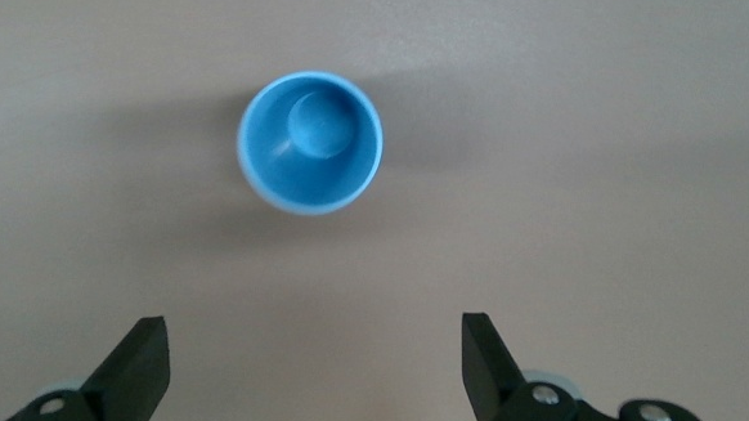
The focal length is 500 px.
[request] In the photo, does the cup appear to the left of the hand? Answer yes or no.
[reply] yes
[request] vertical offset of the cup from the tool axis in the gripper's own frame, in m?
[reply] up by 0.034 metres
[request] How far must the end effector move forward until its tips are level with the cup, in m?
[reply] about 0.231 metres
